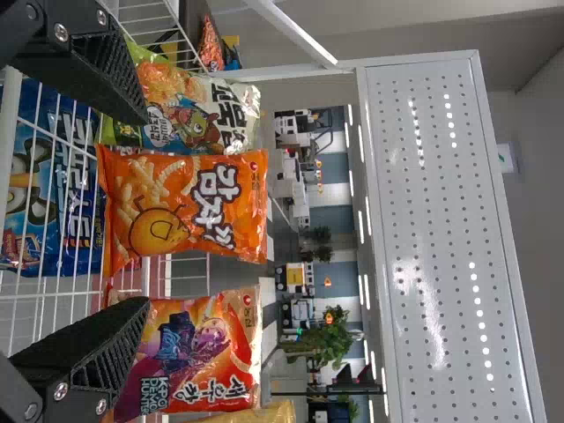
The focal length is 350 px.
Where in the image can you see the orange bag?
(185, 207)

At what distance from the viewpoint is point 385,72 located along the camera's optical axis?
1.766ft

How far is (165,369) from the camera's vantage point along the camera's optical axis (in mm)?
395

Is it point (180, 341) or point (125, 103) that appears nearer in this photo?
point (125, 103)

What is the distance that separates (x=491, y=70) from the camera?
215.2 cm

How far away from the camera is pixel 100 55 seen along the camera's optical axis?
110 mm

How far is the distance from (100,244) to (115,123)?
165mm

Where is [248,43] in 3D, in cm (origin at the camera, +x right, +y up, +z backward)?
(-21.7, 95.3, -198.1)

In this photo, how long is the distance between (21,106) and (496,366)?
0.680 meters

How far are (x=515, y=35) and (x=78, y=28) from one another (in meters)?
2.361

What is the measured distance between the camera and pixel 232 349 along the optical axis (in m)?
0.434

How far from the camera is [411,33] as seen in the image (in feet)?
6.097

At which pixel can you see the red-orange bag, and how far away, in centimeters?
(197, 352), 41.1 centimeters

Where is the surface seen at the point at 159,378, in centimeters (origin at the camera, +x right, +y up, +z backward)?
(-14.3, -19.3, -39.2)

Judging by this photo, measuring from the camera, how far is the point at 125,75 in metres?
0.123

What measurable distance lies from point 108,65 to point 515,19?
7.384ft

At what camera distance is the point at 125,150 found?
45.3cm

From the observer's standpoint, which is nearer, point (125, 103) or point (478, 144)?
point (125, 103)

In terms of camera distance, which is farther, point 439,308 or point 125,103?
point 439,308
